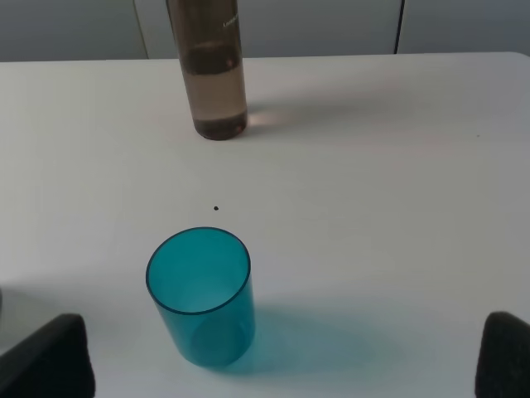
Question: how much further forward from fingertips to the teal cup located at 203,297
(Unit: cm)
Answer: approximately 24.7 cm

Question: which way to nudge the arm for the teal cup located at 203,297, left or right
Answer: left

